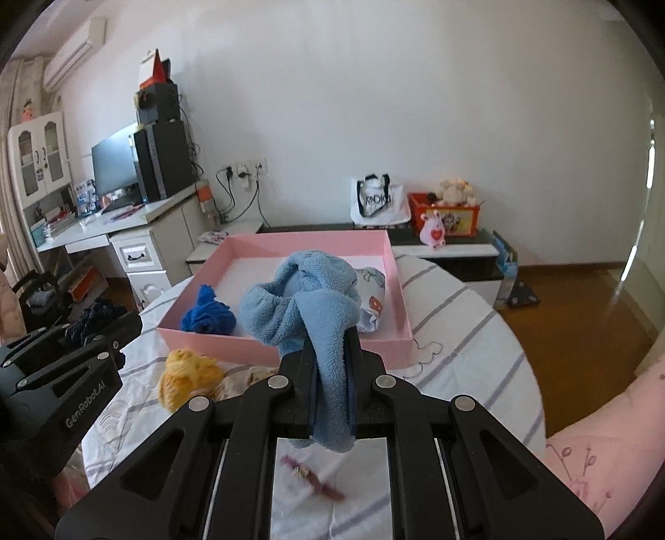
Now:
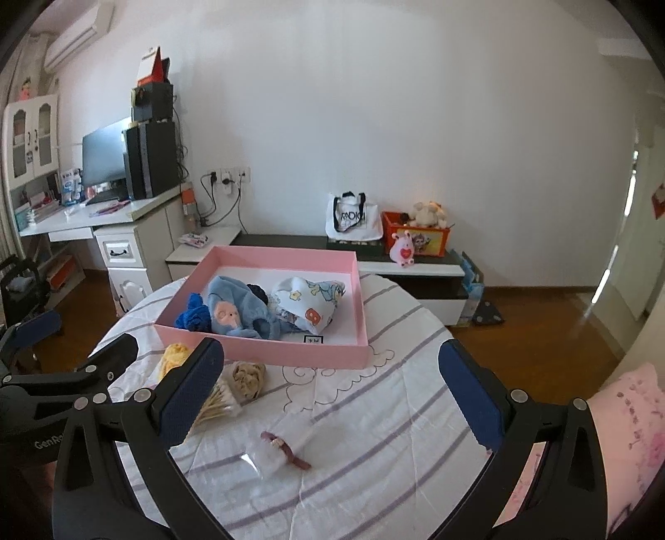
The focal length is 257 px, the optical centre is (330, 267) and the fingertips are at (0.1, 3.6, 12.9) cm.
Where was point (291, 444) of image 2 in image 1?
[319, 471]
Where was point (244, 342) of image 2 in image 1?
[260, 343]
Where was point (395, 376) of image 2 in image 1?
[446, 374]
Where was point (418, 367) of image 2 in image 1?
[471, 361]
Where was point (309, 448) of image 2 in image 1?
[341, 474]
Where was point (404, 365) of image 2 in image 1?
[455, 359]
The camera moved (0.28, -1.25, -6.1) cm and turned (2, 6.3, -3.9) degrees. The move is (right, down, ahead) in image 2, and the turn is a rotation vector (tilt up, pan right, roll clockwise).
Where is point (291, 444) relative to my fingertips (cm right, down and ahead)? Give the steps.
Same point in image 1: (319, 471)
Lens distortion: too large to triangulate
Estimated depth ≈ 21.1 cm
Right of the camera ≈ -3.9 cm
Down from the camera ≈ 17.7 cm
From the fingertips = (right, down, depth) − fingertips = (-3.9, 17.7, 21.1) − (0.1, 3.6, 12.9) = (-4.0, 14.1, 8.2) cm
Would closing now pinch that exact spot? no
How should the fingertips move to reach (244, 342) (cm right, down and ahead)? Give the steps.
Same point in image 1: (260, 343)
Lens distortion: too large to triangulate
Estimated depth ≈ 28.6 cm
Right of the camera ≈ -10.3 cm
Down from the camera ≈ 8.9 cm
From the fingertips = (right, down, depth) − fingertips = (-10.3, 8.9, 28.6) − (0.1, 3.6, 12.9) = (-10.4, 5.3, 15.7) cm
Would closing now pinch that exact spot? no
